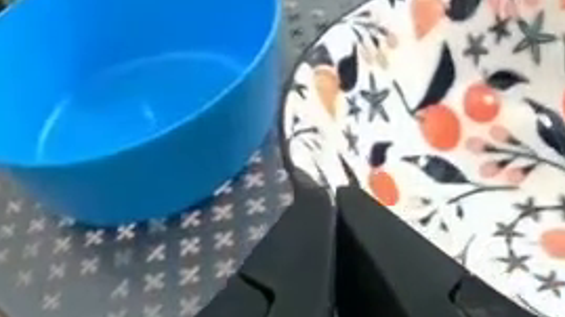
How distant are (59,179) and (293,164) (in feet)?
0.31

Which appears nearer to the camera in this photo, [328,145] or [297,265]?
[297,265]

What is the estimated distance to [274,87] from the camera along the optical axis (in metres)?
0.23

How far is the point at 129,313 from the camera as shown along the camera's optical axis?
208mm

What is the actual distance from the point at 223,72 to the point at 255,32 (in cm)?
2.7

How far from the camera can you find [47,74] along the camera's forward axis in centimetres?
26.9

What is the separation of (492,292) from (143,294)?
6.16 inches

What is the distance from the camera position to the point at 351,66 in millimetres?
170

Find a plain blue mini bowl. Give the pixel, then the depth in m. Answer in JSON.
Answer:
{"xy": [120, 80], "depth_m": 0.282}

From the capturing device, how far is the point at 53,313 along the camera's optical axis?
0.21m

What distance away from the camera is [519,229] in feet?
0.56

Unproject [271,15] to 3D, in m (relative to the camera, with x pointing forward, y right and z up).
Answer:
(0.225, -0.004, 0.048)

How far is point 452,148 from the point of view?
184 millimetres

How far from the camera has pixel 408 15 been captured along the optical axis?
177 millimetres

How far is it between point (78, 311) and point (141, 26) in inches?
4.91

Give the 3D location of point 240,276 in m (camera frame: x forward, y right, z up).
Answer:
(0.075, -0.005, -0.013)

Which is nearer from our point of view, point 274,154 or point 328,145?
point 328,145

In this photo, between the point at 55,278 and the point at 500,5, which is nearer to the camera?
the point at 500,5
